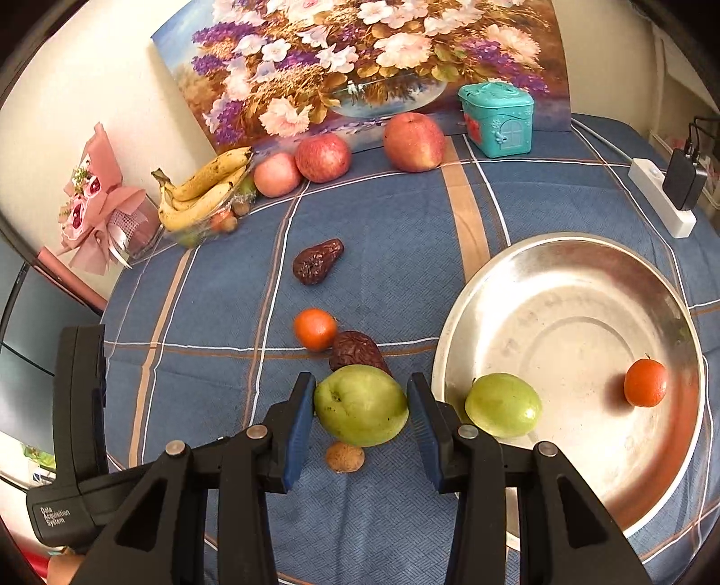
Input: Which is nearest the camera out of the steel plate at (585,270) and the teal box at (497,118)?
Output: The nearer to the camera, of the steel plate at (585,270) and the teal box at (497,118), is the steel plate.
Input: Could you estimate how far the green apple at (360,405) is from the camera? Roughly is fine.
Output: Looking through the camera, the green apple at (360,405) is about 11 cm away.
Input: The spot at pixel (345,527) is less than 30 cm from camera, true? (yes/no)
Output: Yes
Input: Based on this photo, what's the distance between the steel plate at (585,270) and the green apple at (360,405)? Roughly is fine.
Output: Going straight from the steel plate at (585,270) to the green apple at (360,405) covers 21 cm.
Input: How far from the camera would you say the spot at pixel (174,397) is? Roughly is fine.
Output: The spot at pixel (174,397) sits 27 cm from the camera.
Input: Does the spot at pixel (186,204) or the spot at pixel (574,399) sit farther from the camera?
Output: Of the pair the spot at pixel (186,204) and the spot at pixel (574,399), the one farther out is the spot at pixel (186,204).
